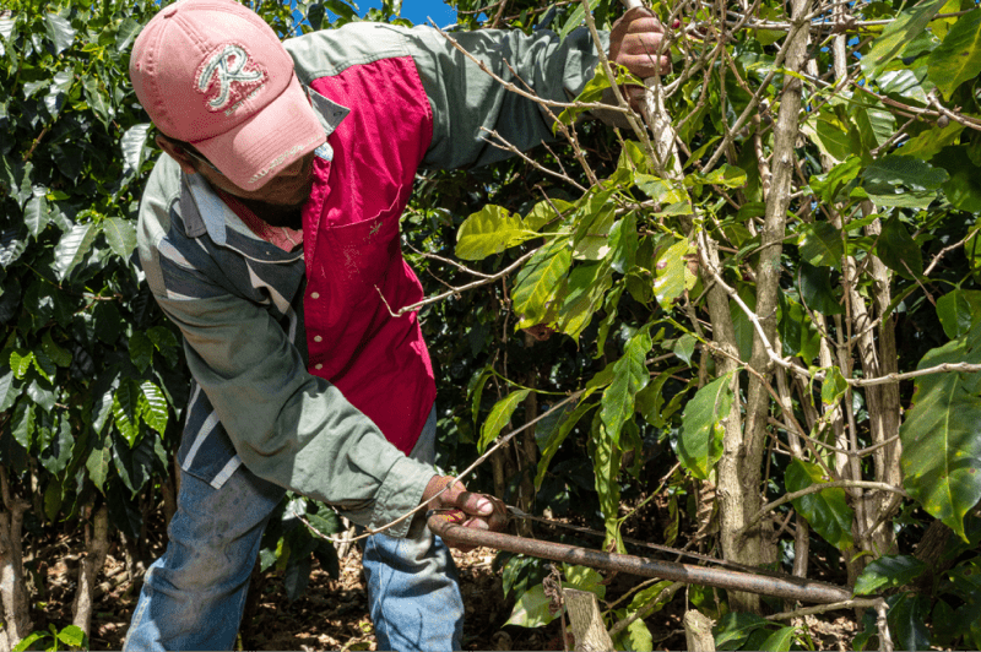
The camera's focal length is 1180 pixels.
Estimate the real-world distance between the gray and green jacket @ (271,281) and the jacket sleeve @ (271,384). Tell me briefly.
Roughly 0.5ft in a straight line.
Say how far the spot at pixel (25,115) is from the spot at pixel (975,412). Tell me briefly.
About 4.6ft apart.
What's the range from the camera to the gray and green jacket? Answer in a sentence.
The depth is 4.9ft.
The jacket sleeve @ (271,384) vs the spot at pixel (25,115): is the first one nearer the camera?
yes
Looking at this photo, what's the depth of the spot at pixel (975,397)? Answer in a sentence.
Its depth is about 3.4ft.
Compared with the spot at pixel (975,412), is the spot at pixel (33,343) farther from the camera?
yes
